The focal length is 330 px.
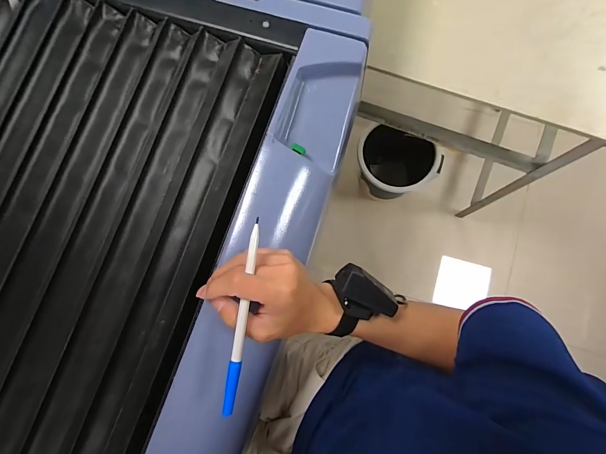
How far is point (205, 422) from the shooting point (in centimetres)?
34.1

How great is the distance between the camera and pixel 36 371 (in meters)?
0.367

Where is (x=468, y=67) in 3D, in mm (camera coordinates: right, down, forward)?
(309, -299, 616)

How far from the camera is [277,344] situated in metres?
0.385

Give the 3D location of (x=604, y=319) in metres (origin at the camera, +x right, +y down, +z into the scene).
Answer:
(1.286, 0.396, 1.406)

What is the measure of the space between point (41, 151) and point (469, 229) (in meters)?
1.294

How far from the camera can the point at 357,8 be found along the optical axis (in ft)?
1.310

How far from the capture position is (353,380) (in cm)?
49.2

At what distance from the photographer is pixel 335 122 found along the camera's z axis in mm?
415

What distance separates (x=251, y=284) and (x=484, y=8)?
719mm

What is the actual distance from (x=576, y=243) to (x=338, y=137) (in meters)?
1.570

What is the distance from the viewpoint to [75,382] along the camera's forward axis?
358 mm

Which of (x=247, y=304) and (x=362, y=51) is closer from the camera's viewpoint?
(x=247, y=304)

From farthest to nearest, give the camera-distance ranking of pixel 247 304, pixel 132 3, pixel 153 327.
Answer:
pixel 132 3
pixel 153 327
pixel 247 304

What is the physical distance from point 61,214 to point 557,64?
0.830 metres

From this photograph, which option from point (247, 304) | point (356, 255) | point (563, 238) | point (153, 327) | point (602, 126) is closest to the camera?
point (247, 304)

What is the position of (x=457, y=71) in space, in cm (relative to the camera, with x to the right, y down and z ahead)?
(29.0, -29.2, 61.6)

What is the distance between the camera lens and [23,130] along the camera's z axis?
0.411 m

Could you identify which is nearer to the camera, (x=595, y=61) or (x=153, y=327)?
(x=153, y=327)

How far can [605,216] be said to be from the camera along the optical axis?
4.502 ft

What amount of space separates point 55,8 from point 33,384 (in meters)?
0.468

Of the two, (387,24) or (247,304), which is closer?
(247,304)

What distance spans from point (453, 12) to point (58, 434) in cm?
90.3
